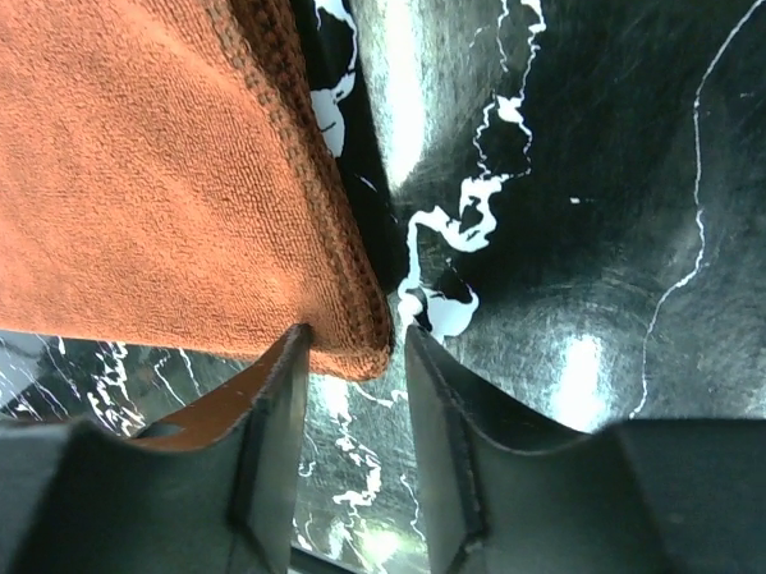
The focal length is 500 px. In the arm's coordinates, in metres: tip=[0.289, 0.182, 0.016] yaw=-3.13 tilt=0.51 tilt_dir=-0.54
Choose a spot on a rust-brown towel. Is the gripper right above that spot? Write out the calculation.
Rust-brown towel: pixel (145, 193)
Going straight down, the gripper lands at: (355, 337)
Offset right in the image ~ -0.061 m
Offset up in the image ~ 0.040 m
Image right, in the arm's axes = (cos(yaw), sin(yaw)) = (cos(-3.13), sin(-3.13)) = (-1.000, -0.012)
Image up, in the arm's axes = (-sin(yaw), cos(yaw)) = (0.012, -1.000)
Move = offset right * image right + offset up * image up = -0.061 * (-1.000, -0.012) + 0.040 * (0.012, -1.000) = (0.061, -0.039) m
Goal = tip + move = (0.289, 0.182) + (0.061, -0.039) = (0.350, 0.143) m
Distance to move = sqrt(0.061**2 + (-0.039)**2) = 0.072 m
Lined up (within 0.02 m)? 0.072 >= 0.02, so no
